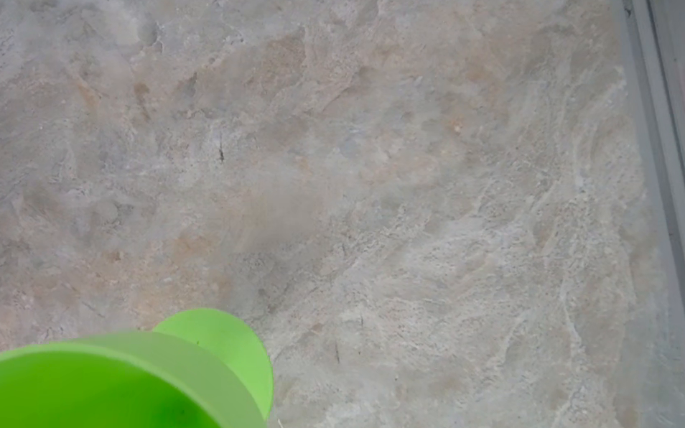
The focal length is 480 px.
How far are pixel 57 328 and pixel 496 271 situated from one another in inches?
12.41

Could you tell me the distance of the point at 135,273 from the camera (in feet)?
1.09

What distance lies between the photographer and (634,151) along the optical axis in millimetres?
392

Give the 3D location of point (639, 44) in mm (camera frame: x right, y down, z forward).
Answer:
(234, -124, 443)

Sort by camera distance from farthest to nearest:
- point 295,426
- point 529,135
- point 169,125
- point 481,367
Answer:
point 529,135
point 169,125
point 481,367
point 295,426

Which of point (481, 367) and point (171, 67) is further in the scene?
point (171, 67)

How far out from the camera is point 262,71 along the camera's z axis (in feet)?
1.25

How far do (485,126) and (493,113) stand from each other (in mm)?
12

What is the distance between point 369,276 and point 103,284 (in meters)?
0.19

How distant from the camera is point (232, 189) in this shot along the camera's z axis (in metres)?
0.35

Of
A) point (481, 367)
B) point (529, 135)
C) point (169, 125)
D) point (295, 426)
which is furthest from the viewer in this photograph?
point (529, 135)

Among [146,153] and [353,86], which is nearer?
[146,153]

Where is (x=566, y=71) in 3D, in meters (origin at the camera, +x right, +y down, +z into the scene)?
(0.164, -0.098, 0.405)

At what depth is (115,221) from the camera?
339mm

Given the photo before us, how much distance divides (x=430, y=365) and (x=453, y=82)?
0.657 feet

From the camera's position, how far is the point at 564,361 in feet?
1.14

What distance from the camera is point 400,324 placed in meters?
0.34

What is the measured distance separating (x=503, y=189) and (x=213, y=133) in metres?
0.22

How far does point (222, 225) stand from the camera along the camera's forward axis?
0.35 metres

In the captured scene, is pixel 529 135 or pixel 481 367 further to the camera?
pixel 529 135

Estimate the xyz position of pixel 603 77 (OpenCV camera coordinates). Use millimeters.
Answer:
(191, -92, 406)

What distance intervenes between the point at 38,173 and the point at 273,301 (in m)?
0.20

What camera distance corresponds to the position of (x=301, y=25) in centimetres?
39.4
